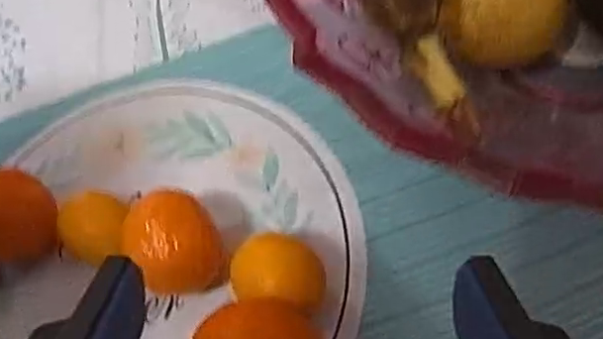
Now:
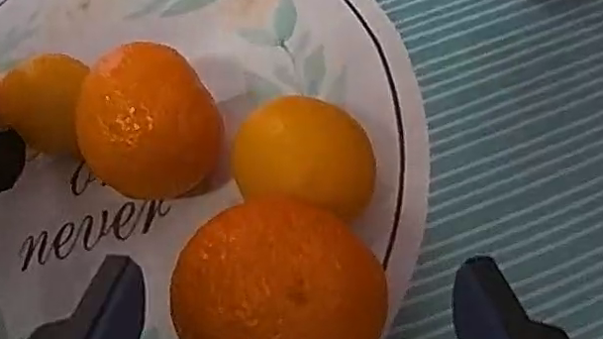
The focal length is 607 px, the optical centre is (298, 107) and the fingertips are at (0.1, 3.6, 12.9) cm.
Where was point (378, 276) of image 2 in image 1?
out of view
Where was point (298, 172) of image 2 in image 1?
[273, 281]
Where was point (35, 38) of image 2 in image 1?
[79, 170]
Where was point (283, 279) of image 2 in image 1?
out of view
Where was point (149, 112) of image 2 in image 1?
[174, 237]
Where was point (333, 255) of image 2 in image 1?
[292, 334]
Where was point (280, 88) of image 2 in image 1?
[266, 223]
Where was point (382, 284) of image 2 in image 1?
out of view
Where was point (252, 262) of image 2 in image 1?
[242, 336]
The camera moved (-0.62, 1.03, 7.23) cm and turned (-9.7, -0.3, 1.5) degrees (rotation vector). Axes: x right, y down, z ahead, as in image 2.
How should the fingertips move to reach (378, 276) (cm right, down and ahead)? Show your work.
Match in image 1: out of view, so can't triangulate
Depth by eye ≈ 11.8 cm
Right of the camera = (x - centre x) × depth / focal length = (378 - 298) × 11.8 / 607 = 1.6 cm
Down from the camera = (y - centre y) × depth / focal length = (276 - 107) × 11.8 / 607 = 3.3 cm
From the fingertips = (right, down, depth) - fingertips = (1.6, 3.3, 11.8) - (0.1, 3.6, 12.9) = (1.5, -0.3, -1.1) cm
Is that point where the fingertips would close? yes
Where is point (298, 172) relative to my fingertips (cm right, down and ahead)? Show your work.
Match in image 1: (273, 281)
Lens distortion: small
With the camera's turn undone = (273, 281) rotated by (9.7, 0.3, -1.5) degrees = (280, 174)
Shift in x = 280 - 298 = -18 px
Pixels from centre = 280 - 298 = -18 px
Depth = (focal length × move right - pixels from centre × move ahead) / shift = (607 × (-0.62) - (-18) × 7.23) / (-18) = (-376.34 - (-130.14)) / (-18) = -246.2 / (-18) = 13.7 cm
Right of the camera = (x - centre x) × depth / focal length = (298 - 298) × 13.7 / 607 = 0.0 cm
Down from the camera = (y - centre y) × depth / focal length = (172 - 107) × 13.7 / 607 = 1.5 cm
From the fingertips = (right, down, depth) - fingertips = (0.0, 1.5, 13.7) - (0.1, 3.6, 12.9) = (-0.1, -2.1, 0.8) cm
Is that point where the fingertips would close? no
